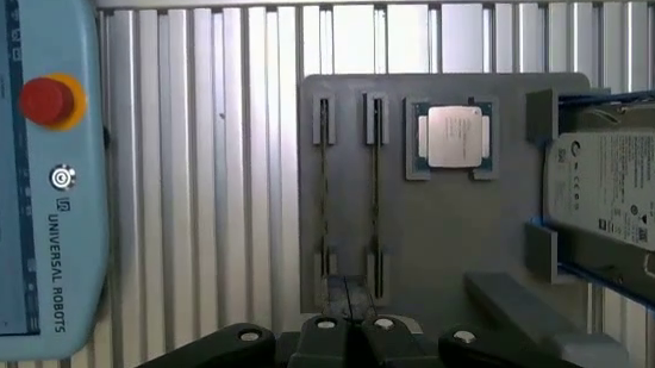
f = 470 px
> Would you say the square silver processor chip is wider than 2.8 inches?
No.
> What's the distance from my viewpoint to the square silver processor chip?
~12.7 inches.
